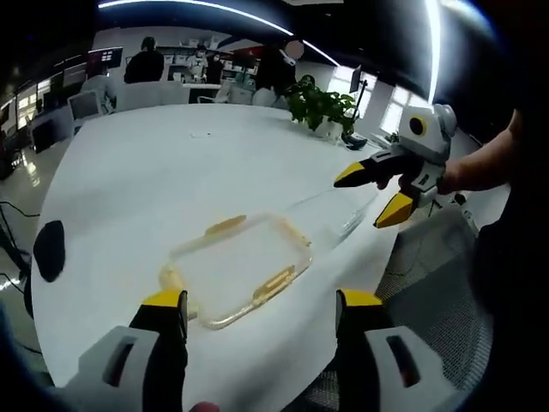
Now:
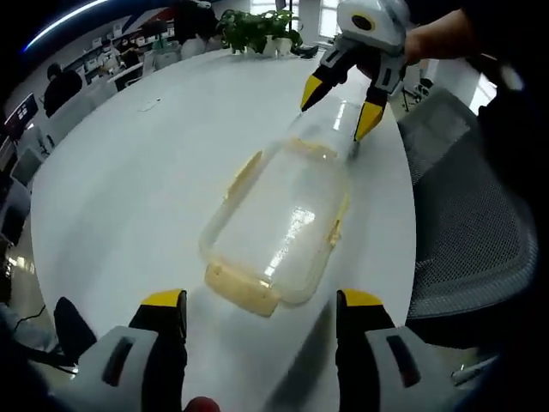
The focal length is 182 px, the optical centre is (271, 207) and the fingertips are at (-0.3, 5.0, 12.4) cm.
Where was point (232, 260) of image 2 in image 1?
[181, 273]
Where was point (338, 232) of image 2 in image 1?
[267, 297]
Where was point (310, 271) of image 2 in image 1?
[229, 313]
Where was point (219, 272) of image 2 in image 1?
[169, 274]
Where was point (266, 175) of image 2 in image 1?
[243, 236]
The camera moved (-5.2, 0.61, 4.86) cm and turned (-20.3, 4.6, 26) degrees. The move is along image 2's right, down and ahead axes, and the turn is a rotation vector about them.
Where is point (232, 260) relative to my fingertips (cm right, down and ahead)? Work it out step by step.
In image 1: (181, 273)
Lens distortion: too large to triangulate
Estimated depth ≈ 14.7 cm
Right of the camera ≈ -3.3 cm
Down from the camera ≈ 4.5 cm
Offset = (right, down, depth) − fingertips = (-3.3, 4.5, 14.7) − (-0.3, 5.0, 12.4) = (-3.0, -0.5, 2.3) cm
Between the fingers? no
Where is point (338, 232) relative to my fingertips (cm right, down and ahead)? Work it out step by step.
In image 1: (267, 297)
Lens distortion: small
With the camera's turn undone = (267, 297) rotated by (20.3, -4.6, -26) degrees = (276, 225)
Shift in x = 276 − 338 = -62 px
Pixels from centre = 276 − 271 = 5 px
Depth = (focal length × move right − pixels from centre × move ahead) / shift = (182 × (-5.2) − 5 × 4.86) / (-62) = (-946.4 − 24.3) / (-62) = -970.7 / (-62) = 15.7 cm
Right of the camera ≈ 6.1 cm
Down from the camera ≈ 2.2 cm
Offset = (right, down, depth) − fingertips = (6.1, 2.2, 15.7) − (-0.3, 5.0, 12.4) = (6.4, -2.8, 3.3) cm
Between the fingers? no
